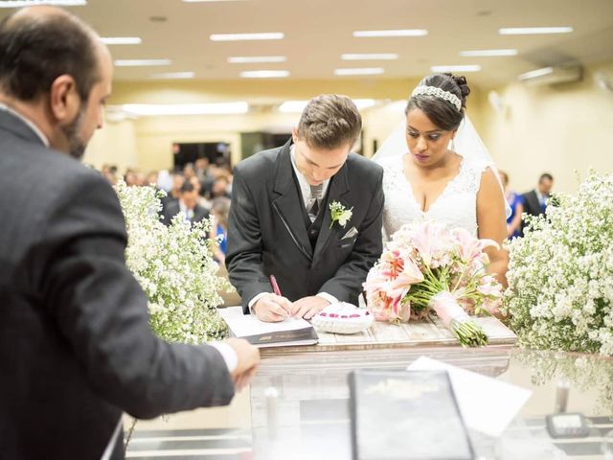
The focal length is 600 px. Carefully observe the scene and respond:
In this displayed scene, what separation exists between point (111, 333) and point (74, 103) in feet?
1.36

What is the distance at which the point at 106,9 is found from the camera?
9469 mm

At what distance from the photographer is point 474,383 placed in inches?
58.5

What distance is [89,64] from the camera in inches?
42.1

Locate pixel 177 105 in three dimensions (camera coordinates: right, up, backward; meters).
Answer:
(-5.24, 5.05, -24.39)

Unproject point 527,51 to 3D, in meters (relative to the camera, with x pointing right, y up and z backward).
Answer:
(5.26, 4.26, -14.28)

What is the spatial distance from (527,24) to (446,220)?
9827 millimetres

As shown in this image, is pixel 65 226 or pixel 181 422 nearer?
pixel 65 226

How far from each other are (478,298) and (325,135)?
2.65 ft

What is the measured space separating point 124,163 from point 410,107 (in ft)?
80.2

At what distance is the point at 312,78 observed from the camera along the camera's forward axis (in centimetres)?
2003

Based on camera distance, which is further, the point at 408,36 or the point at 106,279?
the point at 408,36

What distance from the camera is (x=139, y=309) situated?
3.31ft

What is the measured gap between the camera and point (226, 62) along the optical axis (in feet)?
51.2

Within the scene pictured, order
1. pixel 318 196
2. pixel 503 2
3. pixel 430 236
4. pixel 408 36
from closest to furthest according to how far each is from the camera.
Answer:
pixel 430 236
pixel 318 196
pixel 503 2
pixel 408 36

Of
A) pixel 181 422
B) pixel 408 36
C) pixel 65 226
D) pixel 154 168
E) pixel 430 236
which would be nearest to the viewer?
pixel 65 226

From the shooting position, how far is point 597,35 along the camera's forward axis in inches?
467

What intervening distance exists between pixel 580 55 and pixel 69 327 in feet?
47.7

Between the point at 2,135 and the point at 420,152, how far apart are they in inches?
77.5

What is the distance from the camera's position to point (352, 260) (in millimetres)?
2619

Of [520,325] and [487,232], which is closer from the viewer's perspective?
[520,325]

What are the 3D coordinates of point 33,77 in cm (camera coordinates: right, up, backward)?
(-47, 26, -104)

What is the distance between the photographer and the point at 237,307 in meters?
2.41
